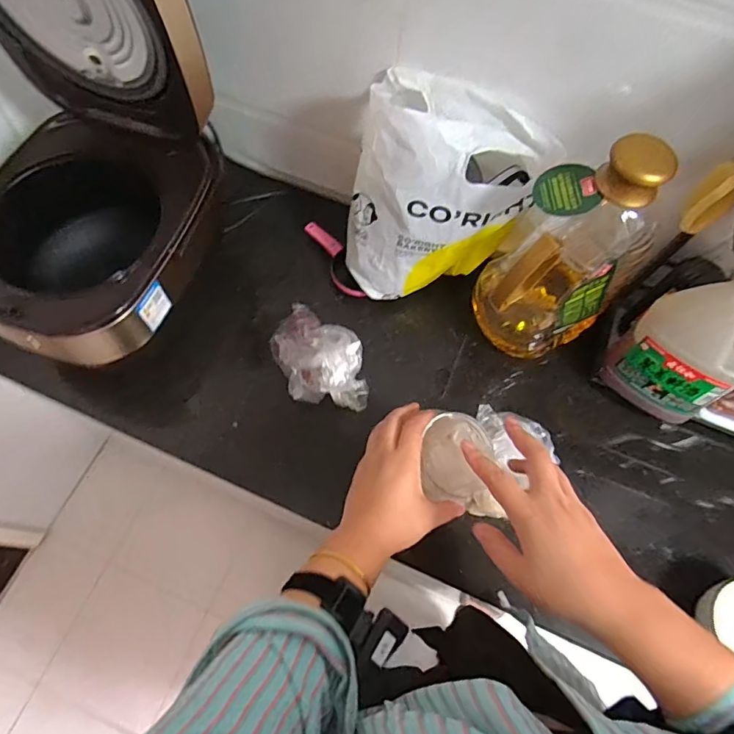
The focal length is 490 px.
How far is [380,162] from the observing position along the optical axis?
2.084ft

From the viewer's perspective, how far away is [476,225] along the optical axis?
26.20 inches

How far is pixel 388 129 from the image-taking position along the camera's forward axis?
1.953 ft

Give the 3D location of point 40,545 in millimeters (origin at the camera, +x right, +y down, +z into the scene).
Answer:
(-869, 475, 1288)

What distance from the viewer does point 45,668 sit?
1220mm

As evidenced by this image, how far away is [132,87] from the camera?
0.585 meters

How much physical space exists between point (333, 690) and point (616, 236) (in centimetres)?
52.6

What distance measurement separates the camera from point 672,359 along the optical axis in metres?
0.653

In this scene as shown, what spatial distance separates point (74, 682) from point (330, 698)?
1.251 meters

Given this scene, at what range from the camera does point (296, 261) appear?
882 mm

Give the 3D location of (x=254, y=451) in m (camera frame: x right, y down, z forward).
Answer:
(-0.165, 0.123, 0.716)

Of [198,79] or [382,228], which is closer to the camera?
[198,79]

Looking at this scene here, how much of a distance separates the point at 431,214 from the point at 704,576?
0.621 m

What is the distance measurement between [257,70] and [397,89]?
223mm

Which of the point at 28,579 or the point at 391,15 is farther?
the point at 28,579

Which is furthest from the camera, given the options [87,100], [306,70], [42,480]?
[42,480]

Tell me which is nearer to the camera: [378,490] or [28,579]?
[378,490]

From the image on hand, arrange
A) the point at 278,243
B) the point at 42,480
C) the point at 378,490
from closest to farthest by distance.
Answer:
1. the point at 378,490
2. the point at 278,243
3. the point at 42,480

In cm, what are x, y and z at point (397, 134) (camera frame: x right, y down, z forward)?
(3.5, -27.9, 58.9)

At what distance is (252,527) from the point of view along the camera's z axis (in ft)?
4.336

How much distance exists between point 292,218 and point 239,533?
2.880 feet

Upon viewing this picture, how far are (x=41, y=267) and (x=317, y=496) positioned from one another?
502 millimetres

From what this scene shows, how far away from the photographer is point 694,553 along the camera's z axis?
0.707m
